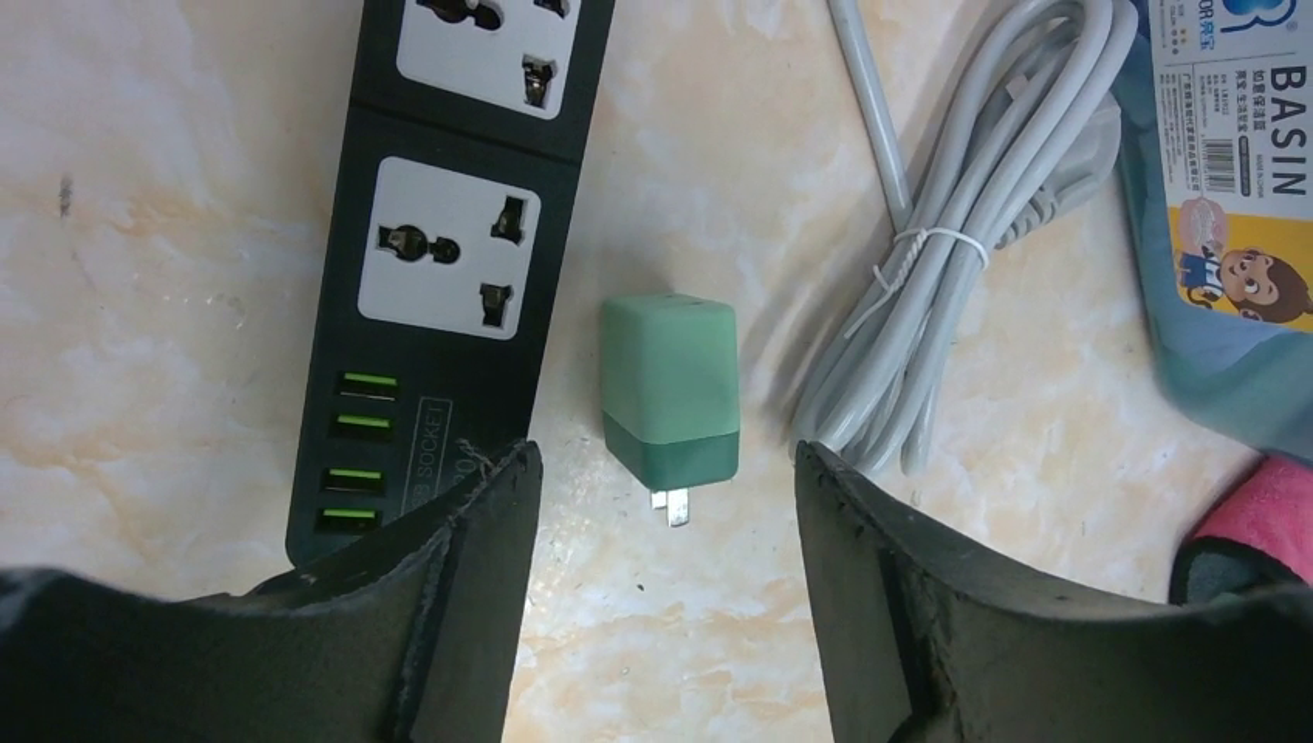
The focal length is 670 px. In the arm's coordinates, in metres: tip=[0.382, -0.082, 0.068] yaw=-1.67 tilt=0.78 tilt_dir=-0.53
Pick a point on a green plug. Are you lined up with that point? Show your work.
Green plug: at (668, 332)
Spot straight below the gripper: (644, 441)
Offset right in the image ≈ 0.005 m
Offset up in the image ≈ 0.027 m
Image right, in the arm's axes = (cos(yaw), sin(yaw)) = (cos(-1.67), sin(-1.67)) = (-0.099, -0.995)
Image up, in the arm's axes = (-sin(yaw), cos(yaw)) = (0.995, -0.099)
Move = offset right × image right + offset up × image up = 0.005 × (-0.099, -0.995) + 0.027 × (0.995, -0.099) = (0.026, -0.008) m
New position = tip + move = (0.382, -0.082) + (0.026, -0.008) = (0.408, -0.090) m
Length of the move = √(0.026² + (-0.008)²) = 0.027 m
Lined up (within 0.02 m)? 0.027 ≥ 0.02, so no
